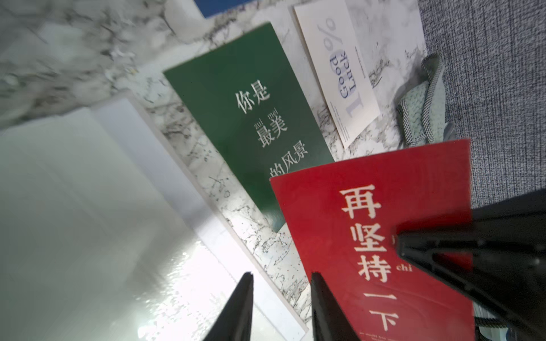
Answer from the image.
- Work out how far the folded cloth at (425,103) is from the camera's viewpoint. [cm] Roughly is fine. Leave out the unit.
= 31
- Work out how far the surface at (317,276) is from the camera's viewpoint. [cm] Roughly is fine. Leave out the unit.
= 8
- Work out how far the surface at (491,123) is from the camera's viewpoint. [cm] Roughly is fine. Leave out the unit.
= 38
- Work out how far the surface at (130,104) is from the camera's viewpoint. [cm] Roughly is fine. Leave out the unit.
= 11
- Work out how far the surface at (488,129) is from the camera's viewpoint. [cm] Roughly is fine. Leave out the unit.
= 39
- Work out how far the surface at (90,158) is from the camera's viewpoint. [cm] Roughly is fine. Leave out the unit.
= 10
